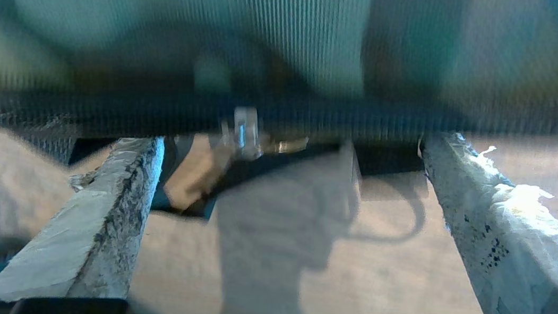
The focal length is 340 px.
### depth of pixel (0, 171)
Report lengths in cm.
32.9

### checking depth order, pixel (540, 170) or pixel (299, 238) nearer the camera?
pixel (540, 170)

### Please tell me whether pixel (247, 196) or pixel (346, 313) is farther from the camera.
pixel (346, 313)

